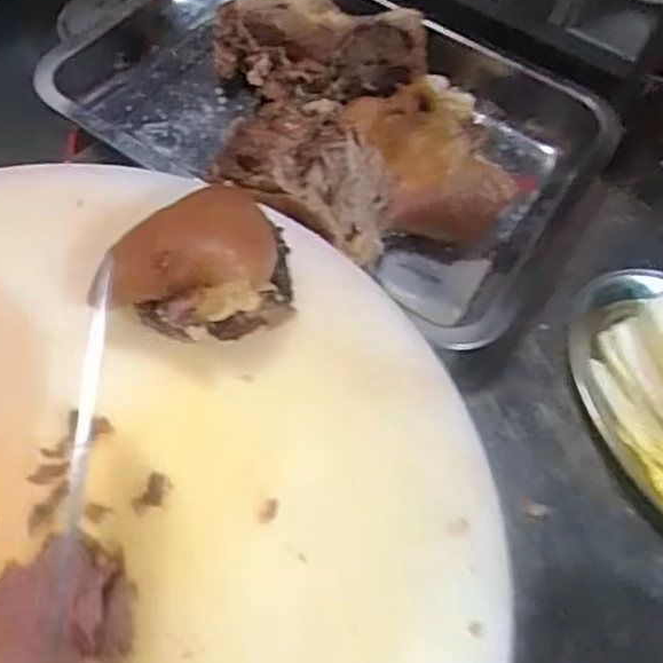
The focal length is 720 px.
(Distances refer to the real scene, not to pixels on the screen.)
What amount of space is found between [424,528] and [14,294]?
0.218 metres

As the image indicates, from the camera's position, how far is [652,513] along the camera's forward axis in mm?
429

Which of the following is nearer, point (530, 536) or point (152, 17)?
point (530, 536)

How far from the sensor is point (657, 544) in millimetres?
418

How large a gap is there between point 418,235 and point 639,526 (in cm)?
21.2

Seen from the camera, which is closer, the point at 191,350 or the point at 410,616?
the point at 410,616

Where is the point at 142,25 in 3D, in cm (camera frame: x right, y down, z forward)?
(-14.6, -23.7, 53.1)

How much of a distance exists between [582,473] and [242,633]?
0.235 meters

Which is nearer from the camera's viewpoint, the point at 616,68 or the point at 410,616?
the point at 410,616

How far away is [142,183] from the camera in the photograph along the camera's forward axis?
0.384 m

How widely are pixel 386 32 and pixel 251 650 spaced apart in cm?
42.7

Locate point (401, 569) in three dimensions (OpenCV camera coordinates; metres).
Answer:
(0.027, 0.095, 0.301)

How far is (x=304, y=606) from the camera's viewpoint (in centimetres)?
28.7

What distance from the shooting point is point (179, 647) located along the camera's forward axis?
270 millimetres

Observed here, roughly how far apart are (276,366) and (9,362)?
0.122 meters

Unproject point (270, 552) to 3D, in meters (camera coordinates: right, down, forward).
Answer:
(-0.025, 0.088, 0.296)

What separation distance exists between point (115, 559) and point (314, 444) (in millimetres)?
96

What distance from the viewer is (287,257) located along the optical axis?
359 millimetres

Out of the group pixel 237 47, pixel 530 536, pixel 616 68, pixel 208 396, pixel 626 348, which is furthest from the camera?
pixel 616 68

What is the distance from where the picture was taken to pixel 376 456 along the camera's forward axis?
0.322 meters

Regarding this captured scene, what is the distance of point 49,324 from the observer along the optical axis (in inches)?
13.00

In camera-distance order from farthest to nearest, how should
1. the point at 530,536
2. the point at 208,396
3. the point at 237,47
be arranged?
1. the point at 237,47
2. the point at 530,536
3. the point at 208,396

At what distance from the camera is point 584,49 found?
1.290 metres
